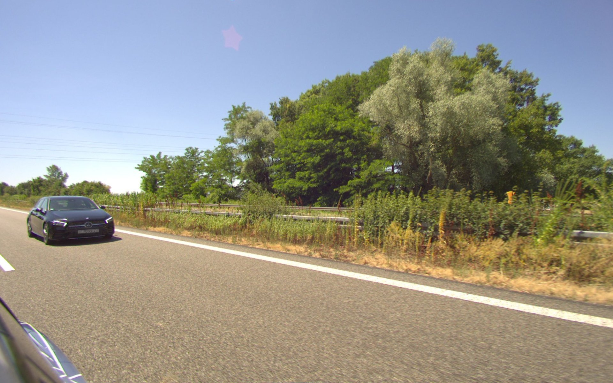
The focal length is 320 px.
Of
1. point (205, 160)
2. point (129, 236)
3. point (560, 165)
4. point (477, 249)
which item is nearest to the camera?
point (477, 249)

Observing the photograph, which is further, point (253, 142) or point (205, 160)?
point (205, 160)

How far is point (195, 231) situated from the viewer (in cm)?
1200

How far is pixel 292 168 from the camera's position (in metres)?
42.6

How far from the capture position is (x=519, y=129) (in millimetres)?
39956

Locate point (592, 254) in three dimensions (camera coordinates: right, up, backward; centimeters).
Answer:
(464, -99, -508)

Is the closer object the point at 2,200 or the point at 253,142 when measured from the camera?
the point at 253,142

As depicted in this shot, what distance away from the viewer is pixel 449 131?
29.2 metres

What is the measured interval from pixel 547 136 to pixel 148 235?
150 feet

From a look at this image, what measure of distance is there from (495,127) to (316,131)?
66.5 ft

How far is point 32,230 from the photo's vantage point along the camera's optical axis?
38.5ft

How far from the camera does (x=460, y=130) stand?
2828 cm

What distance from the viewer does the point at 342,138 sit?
1430 inches

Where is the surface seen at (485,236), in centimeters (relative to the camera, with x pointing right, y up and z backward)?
(368, -90, -639)

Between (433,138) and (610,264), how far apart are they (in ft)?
102

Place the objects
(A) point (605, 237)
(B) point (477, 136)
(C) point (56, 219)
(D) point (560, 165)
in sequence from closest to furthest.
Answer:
(A) point (605, 237) → (C) point (56, 219) → (B) point (477, 136) → (D) point (560, 165)

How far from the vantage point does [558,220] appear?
5677 mm

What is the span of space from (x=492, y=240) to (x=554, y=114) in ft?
162

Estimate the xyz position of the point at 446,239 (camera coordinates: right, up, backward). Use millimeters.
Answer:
(3086, -1010, -6798)

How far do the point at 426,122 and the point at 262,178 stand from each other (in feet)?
103

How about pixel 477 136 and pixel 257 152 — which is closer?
pixel 477 136

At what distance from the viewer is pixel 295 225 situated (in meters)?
9.58

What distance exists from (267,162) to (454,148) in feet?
115
